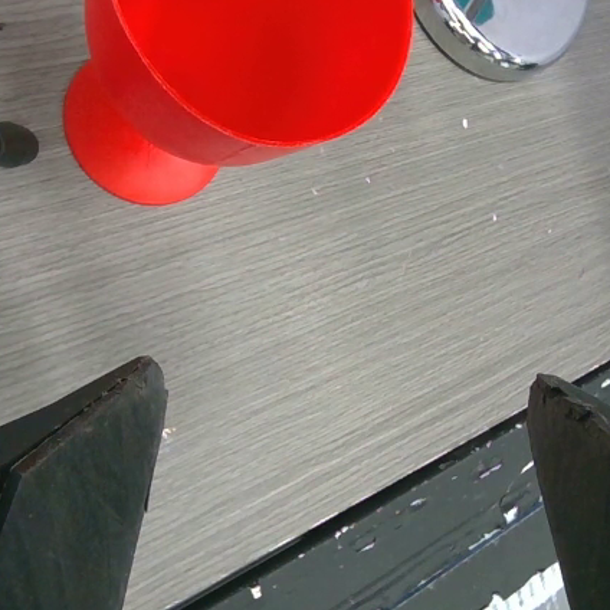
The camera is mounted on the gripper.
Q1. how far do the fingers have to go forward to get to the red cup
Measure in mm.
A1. 127

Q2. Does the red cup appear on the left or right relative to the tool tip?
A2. left

